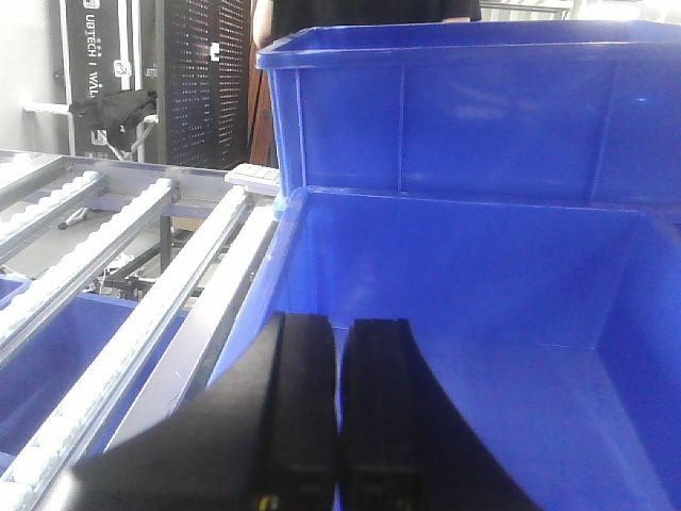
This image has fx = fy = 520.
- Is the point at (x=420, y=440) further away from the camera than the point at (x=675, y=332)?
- no
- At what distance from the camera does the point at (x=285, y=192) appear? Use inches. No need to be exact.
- ~22 in
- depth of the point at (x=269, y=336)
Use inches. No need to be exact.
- ~4 in
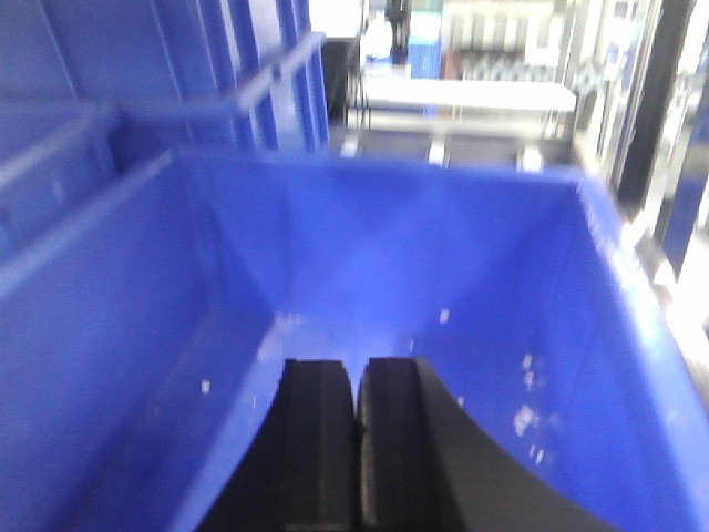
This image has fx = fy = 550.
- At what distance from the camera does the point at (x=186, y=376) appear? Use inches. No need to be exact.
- ~19 in
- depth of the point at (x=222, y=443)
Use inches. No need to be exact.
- ~16 in
